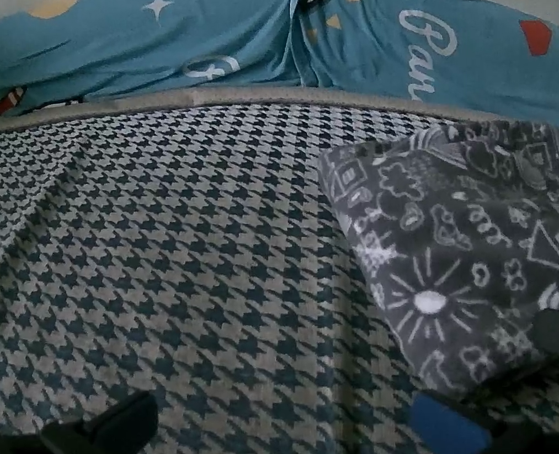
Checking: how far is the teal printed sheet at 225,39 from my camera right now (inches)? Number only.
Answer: 19.9
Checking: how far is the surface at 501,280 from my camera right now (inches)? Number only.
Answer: 8.1
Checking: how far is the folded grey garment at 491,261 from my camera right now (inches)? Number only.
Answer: 8.4
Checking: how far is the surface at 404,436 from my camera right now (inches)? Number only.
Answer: 7.6
